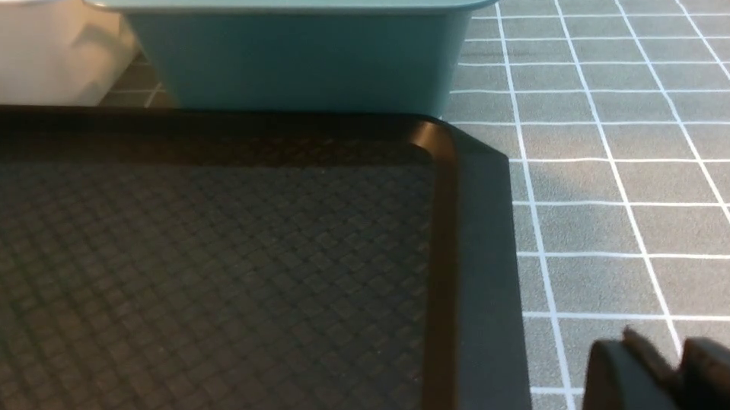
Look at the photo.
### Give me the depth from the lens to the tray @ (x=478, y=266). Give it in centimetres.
Estimated at 28.1 centimetres.

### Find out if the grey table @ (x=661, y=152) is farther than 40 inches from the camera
no

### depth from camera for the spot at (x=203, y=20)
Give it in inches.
Approximately 14.8 inches.

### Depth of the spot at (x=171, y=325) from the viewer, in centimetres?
I'd estimate 30.6 centimetres.

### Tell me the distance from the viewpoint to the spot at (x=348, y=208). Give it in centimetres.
Its depth is about 36.3 centimetres.

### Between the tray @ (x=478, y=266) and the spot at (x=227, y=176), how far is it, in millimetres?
Looks like 171 millimetres.

